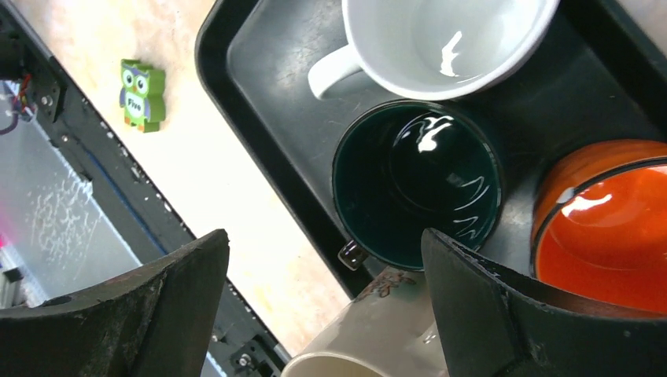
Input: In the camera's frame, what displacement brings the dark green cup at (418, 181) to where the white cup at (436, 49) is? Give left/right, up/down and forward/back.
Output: 0.9 cm right, 8.7 cm up and 1.8 cm back
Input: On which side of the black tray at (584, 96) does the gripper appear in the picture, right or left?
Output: Left
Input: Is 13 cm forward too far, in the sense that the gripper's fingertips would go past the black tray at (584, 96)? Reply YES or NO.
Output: YES
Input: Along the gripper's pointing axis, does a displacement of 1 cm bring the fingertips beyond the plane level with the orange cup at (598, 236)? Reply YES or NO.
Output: NO
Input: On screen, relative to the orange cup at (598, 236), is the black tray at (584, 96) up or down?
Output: Up
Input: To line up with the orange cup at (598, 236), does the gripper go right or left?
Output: Right
